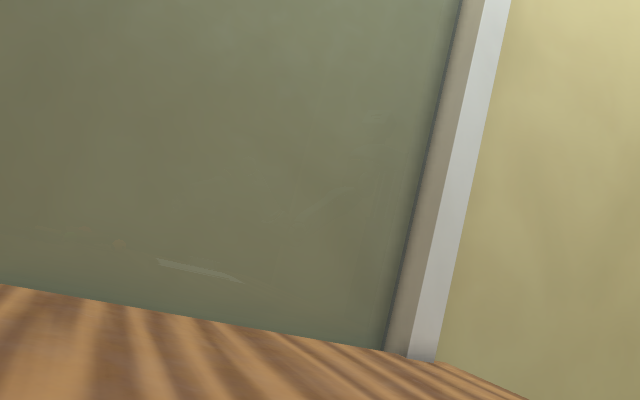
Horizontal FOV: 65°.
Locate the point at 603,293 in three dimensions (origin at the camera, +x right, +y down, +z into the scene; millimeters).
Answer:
(665, 219, 1172)

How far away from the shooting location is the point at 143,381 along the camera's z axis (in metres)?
0.383

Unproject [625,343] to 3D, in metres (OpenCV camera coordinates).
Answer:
(0.737, 0.346, 1.205)

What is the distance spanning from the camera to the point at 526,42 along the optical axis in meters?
1.071

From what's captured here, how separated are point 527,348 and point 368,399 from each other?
0.700m

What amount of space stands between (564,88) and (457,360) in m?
0.644

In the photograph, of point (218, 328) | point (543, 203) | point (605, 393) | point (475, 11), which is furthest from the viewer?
point (605, 393)

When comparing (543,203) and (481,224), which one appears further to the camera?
(543,203)

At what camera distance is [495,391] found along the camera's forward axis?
733mm

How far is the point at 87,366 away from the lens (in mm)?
386

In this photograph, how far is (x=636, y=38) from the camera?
4.032 feet

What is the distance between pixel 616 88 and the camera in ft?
3.923

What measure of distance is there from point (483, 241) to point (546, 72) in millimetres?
407

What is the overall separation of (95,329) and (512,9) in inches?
39.07

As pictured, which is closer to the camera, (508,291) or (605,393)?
(508,291)

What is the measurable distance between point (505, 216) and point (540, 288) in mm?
187

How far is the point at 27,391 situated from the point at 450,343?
32.12 inches

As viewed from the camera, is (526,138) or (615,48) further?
(615,48)

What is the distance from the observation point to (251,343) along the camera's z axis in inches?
25.02

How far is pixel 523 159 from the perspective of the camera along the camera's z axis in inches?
41.93

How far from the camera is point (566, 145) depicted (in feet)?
3.679

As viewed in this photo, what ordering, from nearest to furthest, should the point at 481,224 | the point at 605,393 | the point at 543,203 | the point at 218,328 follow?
the point at 218,328 < the point at 481,224 < the point at 543,203 < the point at 605,393

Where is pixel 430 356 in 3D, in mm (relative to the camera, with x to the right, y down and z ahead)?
(190, 269, 860)
